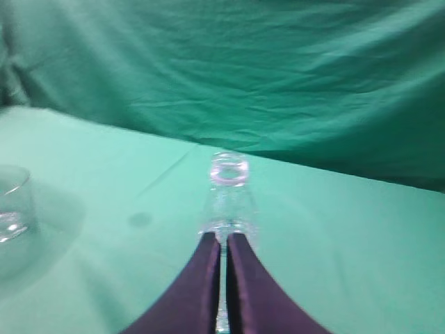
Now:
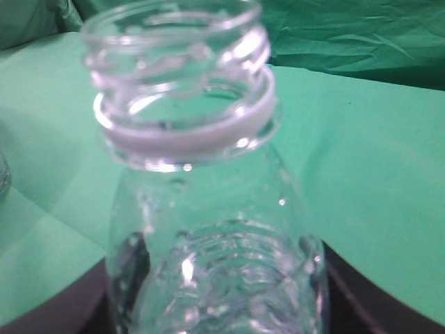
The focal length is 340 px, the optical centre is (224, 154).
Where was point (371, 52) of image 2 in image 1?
[258, 140]
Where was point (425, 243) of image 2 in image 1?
[290, 238]
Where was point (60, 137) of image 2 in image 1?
[55, 193]
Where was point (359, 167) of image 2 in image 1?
[258, 205]
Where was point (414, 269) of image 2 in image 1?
[286, 248]
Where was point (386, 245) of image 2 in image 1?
[274, 240]
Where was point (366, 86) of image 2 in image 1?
[257, 161]
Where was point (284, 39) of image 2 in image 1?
[205, 128]
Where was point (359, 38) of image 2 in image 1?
[252, 132]
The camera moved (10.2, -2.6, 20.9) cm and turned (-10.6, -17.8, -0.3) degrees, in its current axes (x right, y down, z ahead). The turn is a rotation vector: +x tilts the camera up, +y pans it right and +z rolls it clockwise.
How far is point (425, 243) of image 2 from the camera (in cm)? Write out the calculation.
Match in image 1: (290, 238)
Lens distortion: small
Without the rotation = (290, 238) rotated by (10.6, 17.8, 0.3) degrees = (407, 180)
Disparity in y = 180 - 243 = -63 px
Pixels from centre = 180 - 154 = 26 px
Depth = (focal length × move down - pixels from centre × move ahead) / disparity = (340 × (-2.6) - 26 × 20.9) / (-63) = (-884 - 543.4) / (-63) = -1427.4 / (-63) = 22.7 cm
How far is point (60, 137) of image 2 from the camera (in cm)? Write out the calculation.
Match in image 1: (55, 193)
Lens distortion: small
Without the rotation = (55, 193) rotated by (10.6, 17.8, 0.3) degrees = (173, 128)
Disparity in x = 173 - 60 = 113 px
Pixels from centre = 173 - 224 = -51 px
Depth = (focal length × move right - pixels from centre × move ahead) / disparity = (340 × 10.2 - (-51) × 20.9) / 113 = (3468 - (-1065.9)) / 113 = 4533.9 / 113 = 40.1 cm
